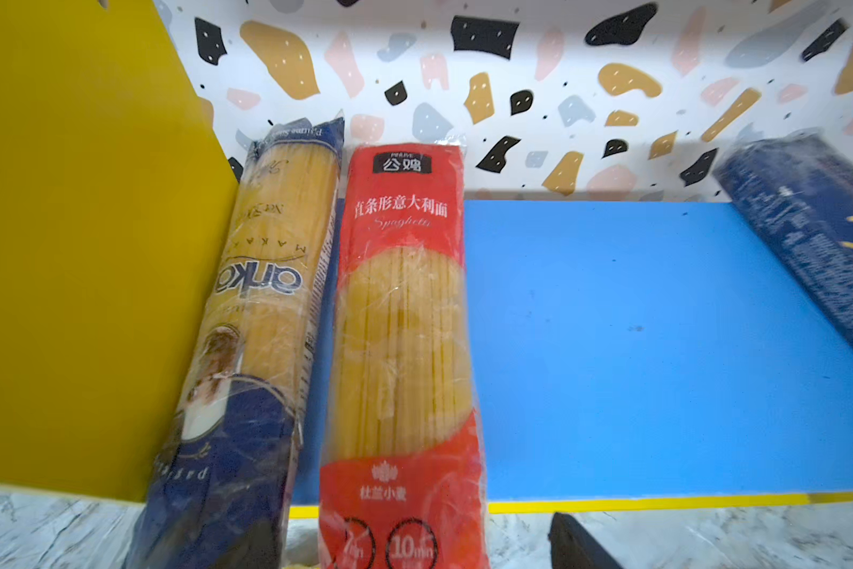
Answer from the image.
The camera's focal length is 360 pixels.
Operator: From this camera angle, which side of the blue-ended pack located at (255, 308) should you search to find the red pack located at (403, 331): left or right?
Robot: right
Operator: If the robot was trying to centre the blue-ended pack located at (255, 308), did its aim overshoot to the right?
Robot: yes
